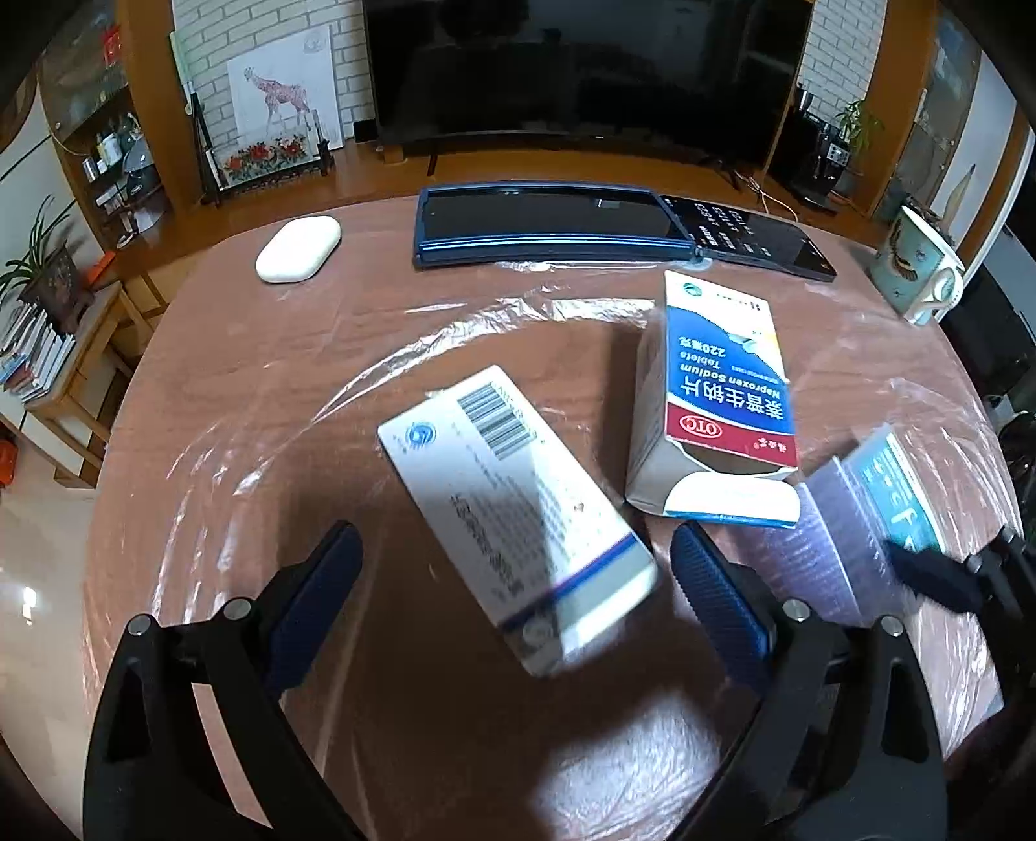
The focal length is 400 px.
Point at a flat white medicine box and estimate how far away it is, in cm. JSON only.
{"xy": [512, 512], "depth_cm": 11.5}
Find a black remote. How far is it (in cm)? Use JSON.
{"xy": [758, 240], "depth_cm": 22.1}
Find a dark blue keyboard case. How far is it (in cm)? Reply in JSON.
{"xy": [551, 220], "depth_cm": 19.6}
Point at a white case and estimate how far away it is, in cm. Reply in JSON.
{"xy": [298, 250], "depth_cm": 18.8}
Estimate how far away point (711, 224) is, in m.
0.224
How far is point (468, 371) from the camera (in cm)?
16.2
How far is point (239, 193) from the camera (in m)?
0.884
